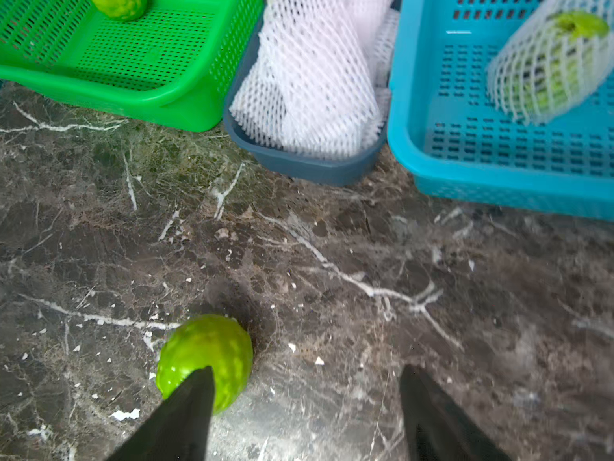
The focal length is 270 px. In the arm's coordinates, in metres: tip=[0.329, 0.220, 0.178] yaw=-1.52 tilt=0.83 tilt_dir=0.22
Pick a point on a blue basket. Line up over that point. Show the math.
Blue basket: at (599, 164)
Spot straight below the gripper: (334, 353)
Offset right in the image ≈ 0.252 m
Offset up in the image ≈ 0.158 m
Image right, in the arm's axes = (cos(yaw), sin(yaw)) = (cos(-1.52), sin(-1.52)) = (0.051, -0.999)
Image up, in the arm's axes = (-sin(yaw), cos(yaw)) = (0.999, 0.051)
Move = offset right × image right + offset up × image up = 0.252 × (0.051, -0.999) + 0.158 × (0.999, 0.051) = (0.171, -0.244) m
New position = tip + move = (0.329, 0.220) + (0.171, -0.244) = (0.500, -0.024) m
Length of the move = √(0.171² + (-0.244)²) = 0.298 m
Lined up before the move (within 0.02 m)? 0.298 ≥ 0.02, so no
